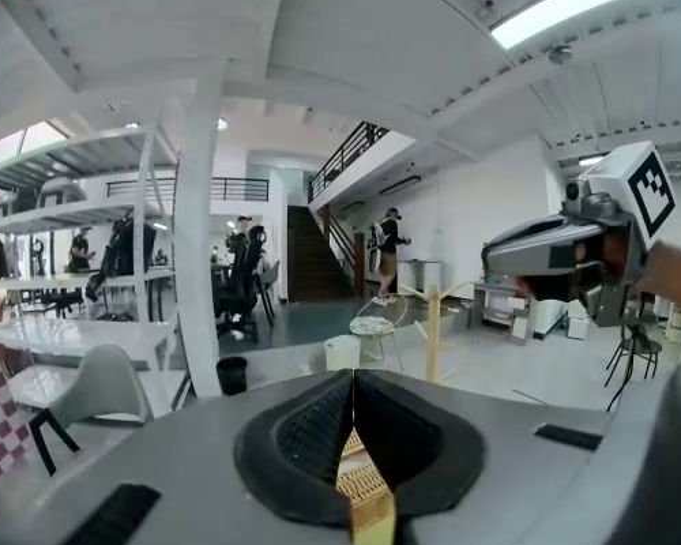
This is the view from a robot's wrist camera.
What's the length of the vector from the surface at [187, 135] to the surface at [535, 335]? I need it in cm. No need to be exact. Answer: About 434 cm.
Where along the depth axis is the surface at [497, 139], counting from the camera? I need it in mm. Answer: Maybe 2248 mm.
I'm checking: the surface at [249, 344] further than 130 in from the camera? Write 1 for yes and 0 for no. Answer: 0
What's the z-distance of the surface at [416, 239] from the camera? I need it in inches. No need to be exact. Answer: Roughly 164 in.
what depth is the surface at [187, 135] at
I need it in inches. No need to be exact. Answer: Roughly 47 in from the viewpoint.
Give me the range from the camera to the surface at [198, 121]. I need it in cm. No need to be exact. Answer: 121 cm.
